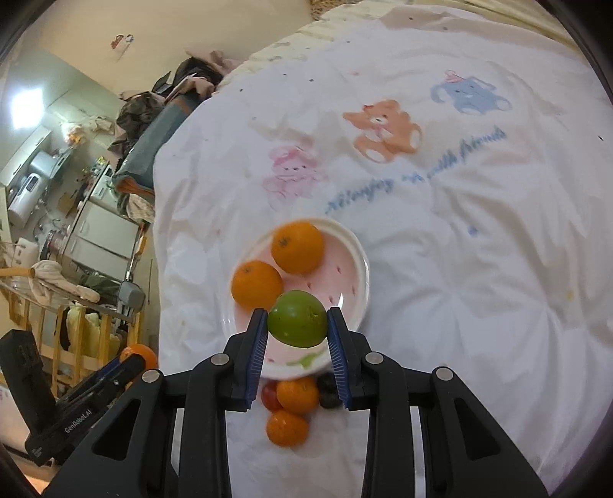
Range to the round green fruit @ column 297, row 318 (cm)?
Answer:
11.5 cm
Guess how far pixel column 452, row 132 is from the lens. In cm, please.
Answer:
21.7 cm
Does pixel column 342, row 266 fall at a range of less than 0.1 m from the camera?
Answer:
no
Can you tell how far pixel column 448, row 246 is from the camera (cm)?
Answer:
19.9 cm
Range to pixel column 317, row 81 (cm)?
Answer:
43.2 cm
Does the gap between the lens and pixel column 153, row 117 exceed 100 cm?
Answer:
no
